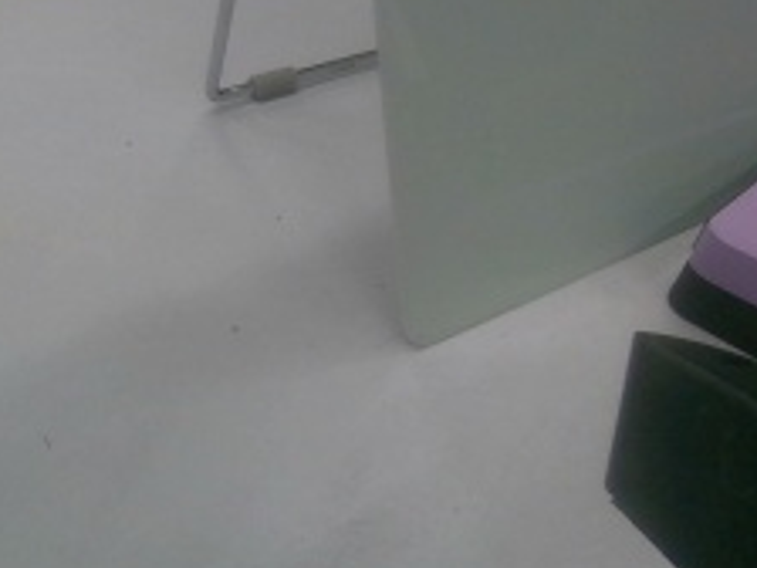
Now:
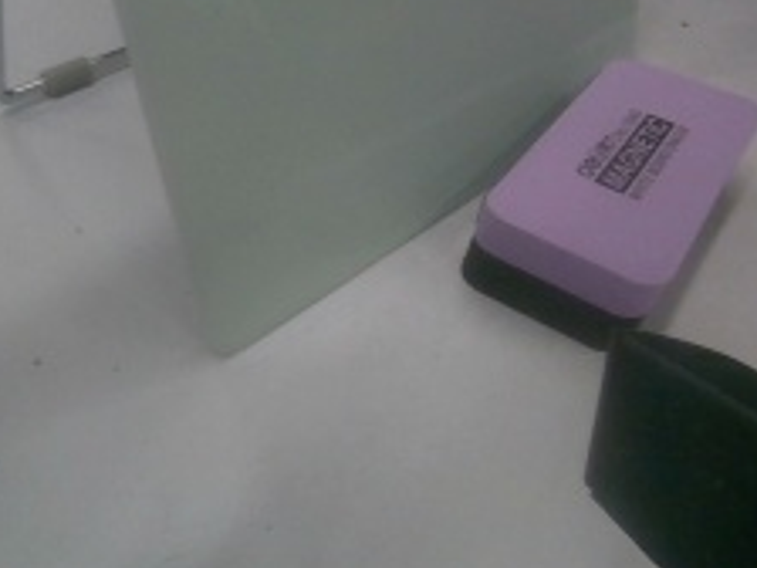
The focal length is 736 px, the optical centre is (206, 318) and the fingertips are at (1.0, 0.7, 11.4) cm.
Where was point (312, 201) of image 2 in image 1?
[528, 205]
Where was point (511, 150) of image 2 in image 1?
[732, 186]
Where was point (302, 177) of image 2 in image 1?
[522, 180]
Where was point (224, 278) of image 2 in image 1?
[431, 268]
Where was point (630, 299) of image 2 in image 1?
out of view
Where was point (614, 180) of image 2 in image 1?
out of view
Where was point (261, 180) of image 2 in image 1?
[482, 178]
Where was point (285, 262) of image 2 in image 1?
[492, 262]
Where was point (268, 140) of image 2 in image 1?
[495, 139]
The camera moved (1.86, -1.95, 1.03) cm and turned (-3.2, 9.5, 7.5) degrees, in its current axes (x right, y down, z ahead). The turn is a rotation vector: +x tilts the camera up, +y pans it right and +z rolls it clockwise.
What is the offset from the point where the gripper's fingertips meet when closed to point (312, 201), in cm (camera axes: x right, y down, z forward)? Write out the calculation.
In image 1: (528, 205)
Lens distortion: small
Corrected for the turn = (528, 205) rotated by (3.2, -9.5, -7.5) degrees = (375, 138)
Disparity in x = 375 - 312 = 63 px
Pixels from centre = 375 - 206 = 169 px
Depth = (focal length * move right - pixels from centre * move ahead) / disparity = (736 * 1.86 - 169 * 1.03) / 63 = (1368.96 - 174.07) / 63 = 1194.89 / 63 = 19.0 cm
Right of the camera = (x - centre x) * depth / focal length = (312 - 206) * 19.0 / 736 = 2.7 cm
Down from the camera = (y - centre y) * depth / focal length = (201 - 318) * 19.0 / 736 = -3.0 cm
Offset = (right, down, depth) - fingertips = (2.7, -3.0, 19.0) - (1.0, 0.7, 11.4) = (1.7, -3.7, 7.6) cm
Is that point where the fingertips would close? no
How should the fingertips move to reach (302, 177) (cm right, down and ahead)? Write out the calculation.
In image 1: (522, 180)
Lens distortion: small
Corrected for the turn = (522, 180) rotated by (3.2, -9.5, -7.5) degrees = (367, 114)
Disparity in x = 367 - 302 = 65 px
Pixels from centre = 367 - 206 = 161 px
Depth = (focal length * move right - pixels from centre * move ahead) / disparity = (736 * 1.86 - 161 * 1.03) / 65 = (1368.96 - 165.83) / 65 = 1203.13 / 65 = 18.5 cm
Right of the camera = (x - centre x) * depth / focal length = (302 - 206) * 18.5 / 736 = 2.4 cm
Down from the camera = (y - centre y) * depth / focal length = (177 - 318) * 18.5 / 736 = -3.5 cm
Offset = (right, down, depth) - fingertips = (2.4, -3.5, 18.5) - (1.0, 0.7, 11.4) = (1.4, -4.2, 7.1) cm
Is that point where the fingertips would close? no
